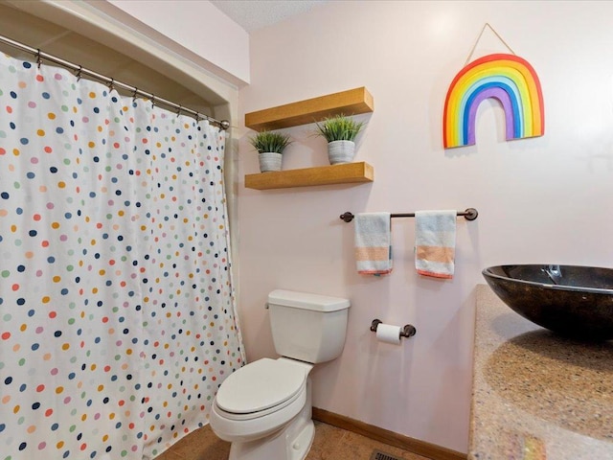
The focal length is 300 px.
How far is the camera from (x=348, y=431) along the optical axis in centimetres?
169

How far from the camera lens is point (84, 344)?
127cm

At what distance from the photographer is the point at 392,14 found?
156 cm

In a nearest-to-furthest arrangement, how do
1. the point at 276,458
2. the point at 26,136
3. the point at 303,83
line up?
the point at 26,136 → the point at 276,458 → the point at 303,83

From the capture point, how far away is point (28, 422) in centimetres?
111

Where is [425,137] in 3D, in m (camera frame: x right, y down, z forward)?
(0.60, -0.47, 1.49)

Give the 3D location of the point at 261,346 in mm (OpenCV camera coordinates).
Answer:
(-302, 788, 1999)

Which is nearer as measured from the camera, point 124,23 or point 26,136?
point 26,136

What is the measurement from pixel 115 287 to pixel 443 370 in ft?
5.35

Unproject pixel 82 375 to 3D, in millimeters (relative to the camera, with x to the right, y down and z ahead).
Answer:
(-963, 625, 1271)

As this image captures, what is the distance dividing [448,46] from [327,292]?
1.42 m

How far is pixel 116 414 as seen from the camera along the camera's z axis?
1.38 meters

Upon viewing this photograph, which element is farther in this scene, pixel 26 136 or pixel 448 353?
pixel 448 353

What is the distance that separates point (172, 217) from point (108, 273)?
1.42ft

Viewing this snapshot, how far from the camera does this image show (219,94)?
1.92 metres

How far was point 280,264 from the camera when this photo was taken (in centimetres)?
191

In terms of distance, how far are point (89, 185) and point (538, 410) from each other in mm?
1656

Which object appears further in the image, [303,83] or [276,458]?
[303,83]

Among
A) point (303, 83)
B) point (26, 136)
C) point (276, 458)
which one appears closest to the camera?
point (26, 136)

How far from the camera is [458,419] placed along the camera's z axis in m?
1.43

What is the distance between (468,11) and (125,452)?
8.64 feet

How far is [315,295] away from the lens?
174cm

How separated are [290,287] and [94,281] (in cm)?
102
